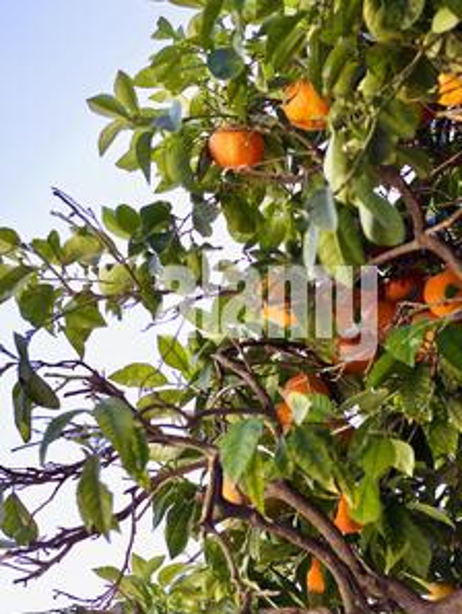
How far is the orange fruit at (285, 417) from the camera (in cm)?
155.9
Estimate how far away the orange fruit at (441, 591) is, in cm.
171.9
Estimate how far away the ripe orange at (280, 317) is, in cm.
156.9
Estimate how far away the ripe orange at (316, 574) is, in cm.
171.0
